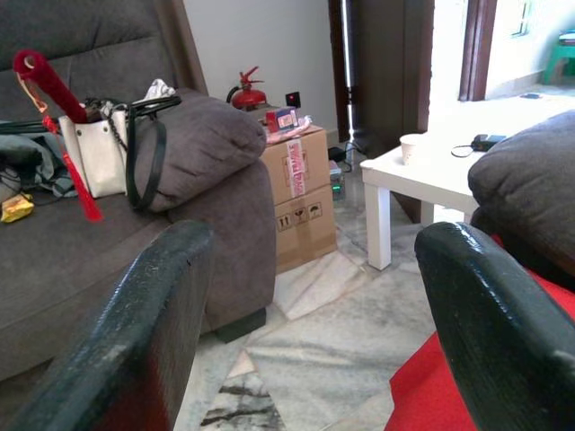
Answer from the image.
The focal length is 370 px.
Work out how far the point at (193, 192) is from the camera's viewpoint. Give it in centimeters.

roughly 70.3 cm

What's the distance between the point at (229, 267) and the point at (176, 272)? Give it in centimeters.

roughly 77.7 cm

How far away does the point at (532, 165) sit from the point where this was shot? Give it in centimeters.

roughly 41.0 cm

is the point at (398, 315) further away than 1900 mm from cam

no

